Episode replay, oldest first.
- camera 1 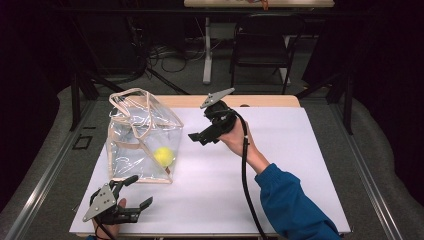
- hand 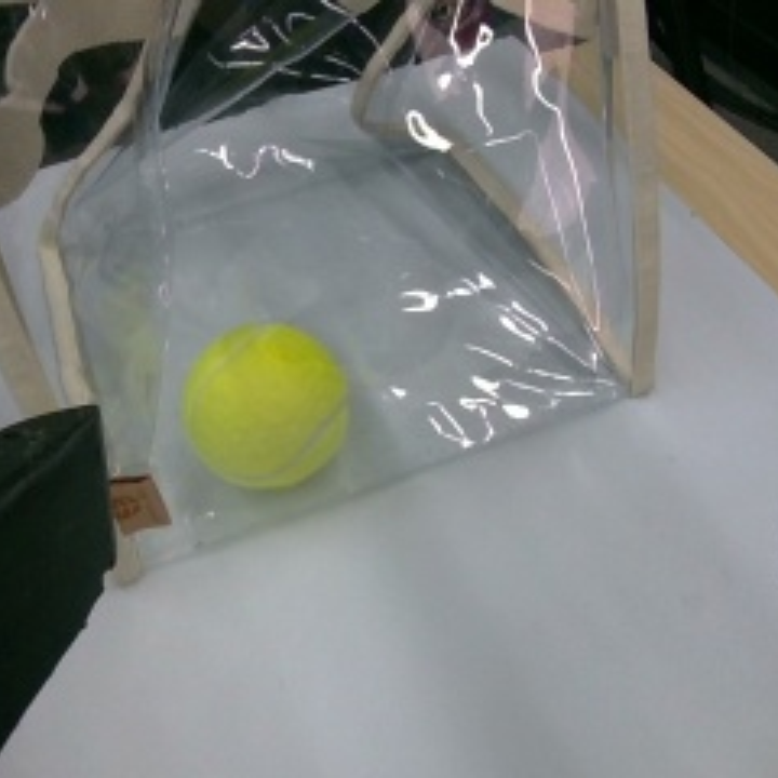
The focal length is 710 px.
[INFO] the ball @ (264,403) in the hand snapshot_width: 6cm
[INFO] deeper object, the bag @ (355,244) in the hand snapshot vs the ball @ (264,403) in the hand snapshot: the bag
